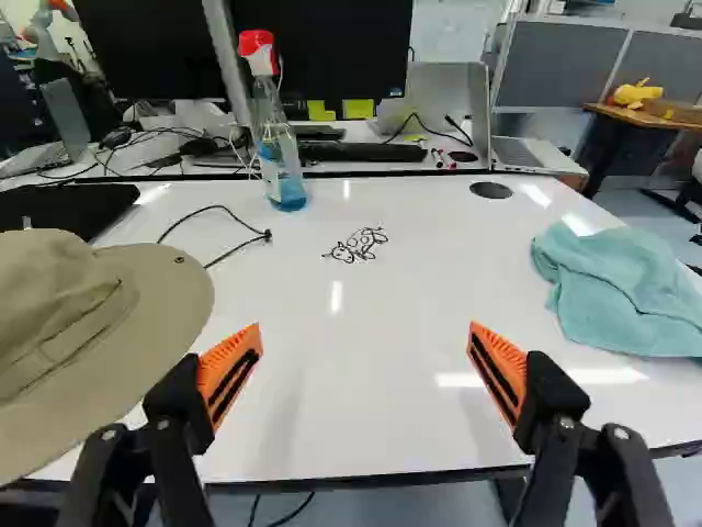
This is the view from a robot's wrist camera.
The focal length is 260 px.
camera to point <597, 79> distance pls 1.864 metres.
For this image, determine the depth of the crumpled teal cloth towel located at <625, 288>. 0.294 metres.
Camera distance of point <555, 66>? 1.836 metres.
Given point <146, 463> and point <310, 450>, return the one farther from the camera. Point <310, 450>.
